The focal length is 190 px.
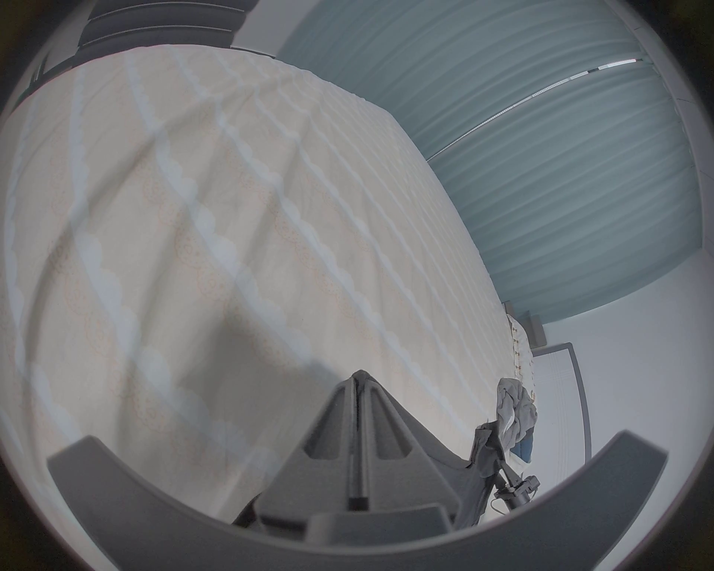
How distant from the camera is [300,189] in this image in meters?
0.186

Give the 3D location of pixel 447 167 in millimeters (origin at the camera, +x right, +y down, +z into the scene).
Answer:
(614, -787, 1093)

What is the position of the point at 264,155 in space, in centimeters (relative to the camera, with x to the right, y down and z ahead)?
(-9.4, -13.4, 16.4)

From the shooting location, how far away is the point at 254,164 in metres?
0.153

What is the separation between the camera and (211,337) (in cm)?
9.7

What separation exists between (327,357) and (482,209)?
4.792ft

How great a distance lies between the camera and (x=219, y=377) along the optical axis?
93 millimetres

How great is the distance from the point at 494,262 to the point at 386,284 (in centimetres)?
149.5

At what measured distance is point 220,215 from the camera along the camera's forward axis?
0.393ft

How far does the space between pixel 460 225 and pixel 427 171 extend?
0.291 m

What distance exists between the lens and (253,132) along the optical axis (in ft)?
0.536

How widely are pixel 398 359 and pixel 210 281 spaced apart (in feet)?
0.634

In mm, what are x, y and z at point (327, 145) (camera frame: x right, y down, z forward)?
(-43, -213, 252)

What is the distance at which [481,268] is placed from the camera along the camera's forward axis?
0.871 metres

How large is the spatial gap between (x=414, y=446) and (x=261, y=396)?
0.327 ft

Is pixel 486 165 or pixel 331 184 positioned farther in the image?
pixel 486 165

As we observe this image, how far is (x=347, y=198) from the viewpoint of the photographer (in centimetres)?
23.7

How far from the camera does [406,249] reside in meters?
0.306

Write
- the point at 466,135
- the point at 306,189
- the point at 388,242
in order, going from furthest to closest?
1. the point at 466,135
2. the point at 388,242
3. the point at 306,189

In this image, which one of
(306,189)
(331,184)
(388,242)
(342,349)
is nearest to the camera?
(342,349)

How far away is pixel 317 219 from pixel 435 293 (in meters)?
0.246

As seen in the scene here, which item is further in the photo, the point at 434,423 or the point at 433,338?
the point at 433,338

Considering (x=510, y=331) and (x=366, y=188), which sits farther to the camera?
(x=510, y=331)
